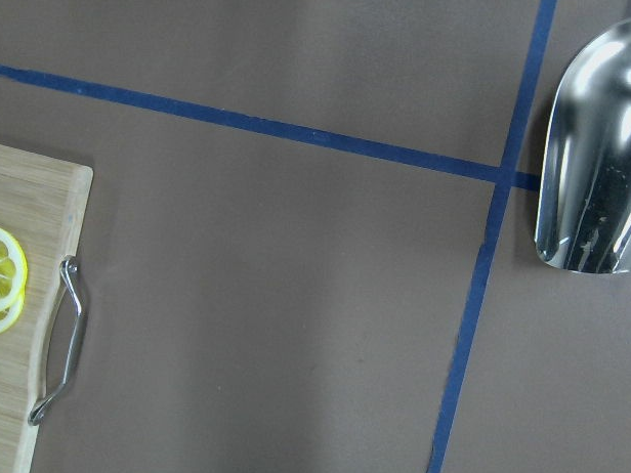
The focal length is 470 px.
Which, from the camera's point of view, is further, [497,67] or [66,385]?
[66,385]

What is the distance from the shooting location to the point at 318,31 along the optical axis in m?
0.310

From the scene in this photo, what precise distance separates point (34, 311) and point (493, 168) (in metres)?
0.324

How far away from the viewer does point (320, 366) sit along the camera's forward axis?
325mm

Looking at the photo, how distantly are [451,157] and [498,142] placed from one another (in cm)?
3.1

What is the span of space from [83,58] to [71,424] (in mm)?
259

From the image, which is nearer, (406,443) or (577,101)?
(577,101)

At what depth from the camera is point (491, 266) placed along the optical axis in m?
0.312

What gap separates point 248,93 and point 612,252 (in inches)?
9.96

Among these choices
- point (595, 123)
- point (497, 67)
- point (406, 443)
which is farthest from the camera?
point (406, 443)

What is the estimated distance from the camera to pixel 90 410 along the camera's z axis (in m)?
0.338

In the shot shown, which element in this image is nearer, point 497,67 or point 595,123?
point 595,123

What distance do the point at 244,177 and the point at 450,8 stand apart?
0.173 m

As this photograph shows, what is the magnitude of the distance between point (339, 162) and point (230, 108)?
8.2cm

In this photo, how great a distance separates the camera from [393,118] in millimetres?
310

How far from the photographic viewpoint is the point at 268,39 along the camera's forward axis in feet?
1.027

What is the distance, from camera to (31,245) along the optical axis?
1.051 feet

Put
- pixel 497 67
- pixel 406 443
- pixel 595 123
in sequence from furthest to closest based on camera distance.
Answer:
1. pixel 406 443
2. pixel 497 67
3. pixel 595 123

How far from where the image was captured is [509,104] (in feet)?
0.999

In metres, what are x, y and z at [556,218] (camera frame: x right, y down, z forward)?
(0.151, -0.011, 0.295)

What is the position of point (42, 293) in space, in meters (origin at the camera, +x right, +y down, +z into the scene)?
(-0.187, 0.039, 0.323)

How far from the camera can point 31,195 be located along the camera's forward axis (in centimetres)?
31.8

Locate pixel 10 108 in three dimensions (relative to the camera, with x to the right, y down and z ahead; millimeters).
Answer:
(-213, -90, 328)
